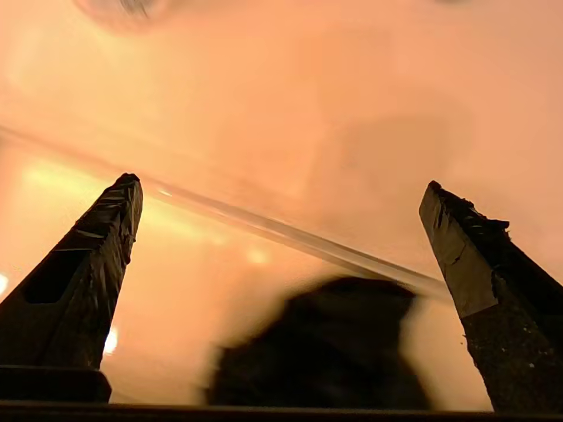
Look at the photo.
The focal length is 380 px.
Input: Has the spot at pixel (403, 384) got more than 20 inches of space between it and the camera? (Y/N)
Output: N
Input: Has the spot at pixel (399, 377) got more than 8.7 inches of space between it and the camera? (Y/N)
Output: Y
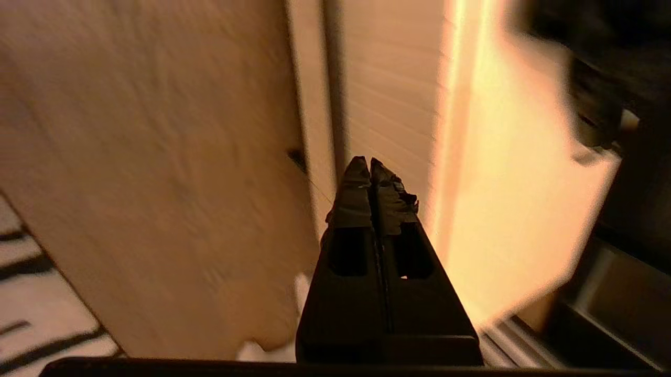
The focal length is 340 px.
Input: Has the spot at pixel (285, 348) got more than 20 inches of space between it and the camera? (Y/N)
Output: Y
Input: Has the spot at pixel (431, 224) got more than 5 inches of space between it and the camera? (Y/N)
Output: Y
